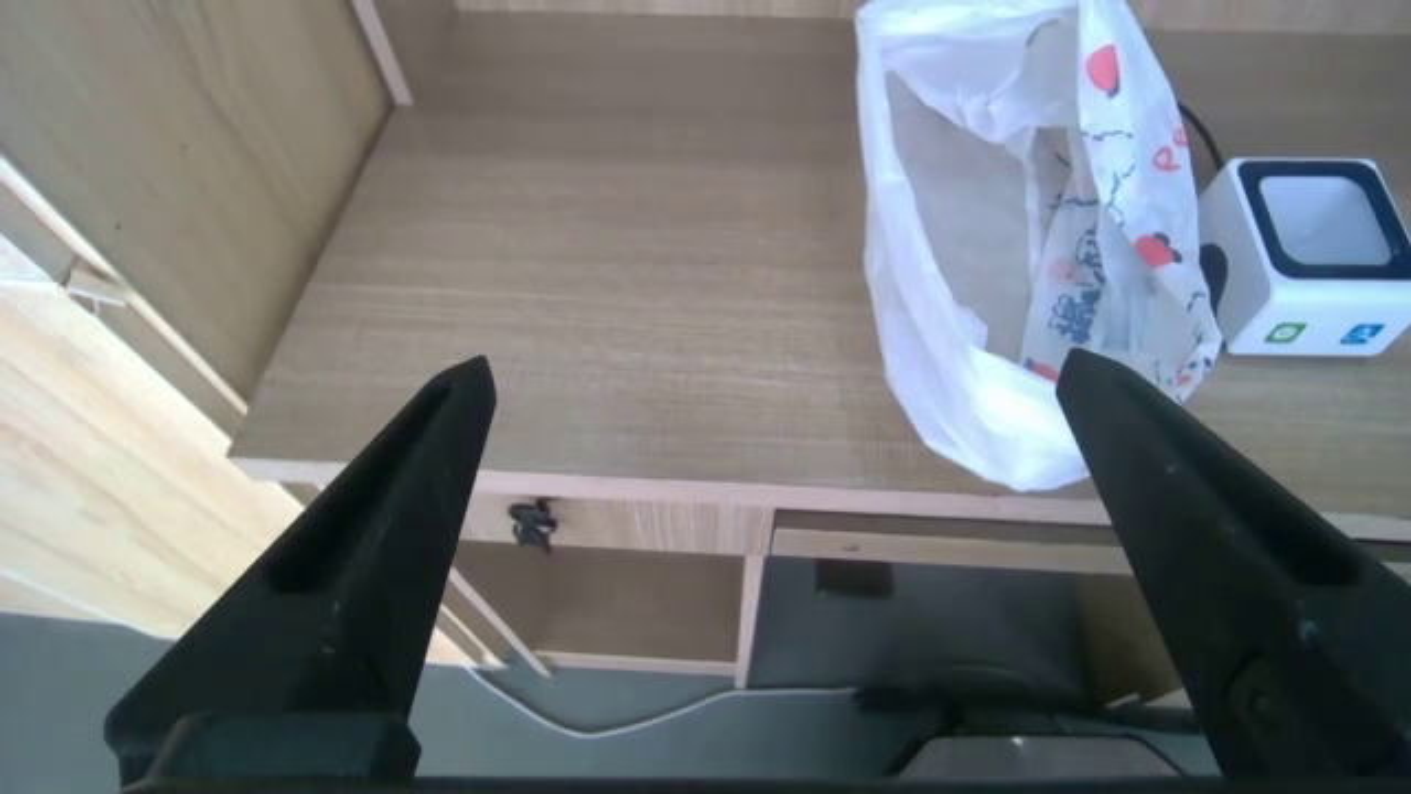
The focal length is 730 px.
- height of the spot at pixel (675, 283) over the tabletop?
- It's 0.0cm up.
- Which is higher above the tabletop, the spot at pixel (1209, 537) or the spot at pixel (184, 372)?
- It's the spot at pixel (1209, 537).
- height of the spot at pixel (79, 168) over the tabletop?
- It's 13.8cm up.
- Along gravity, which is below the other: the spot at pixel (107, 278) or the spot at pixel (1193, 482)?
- It's the spot at pixel (107, 278).
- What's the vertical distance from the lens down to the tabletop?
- It's 36.4cm up.
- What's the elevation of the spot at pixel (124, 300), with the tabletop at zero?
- It's 8.4cm up.
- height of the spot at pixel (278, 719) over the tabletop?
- It's 29.3cm up.
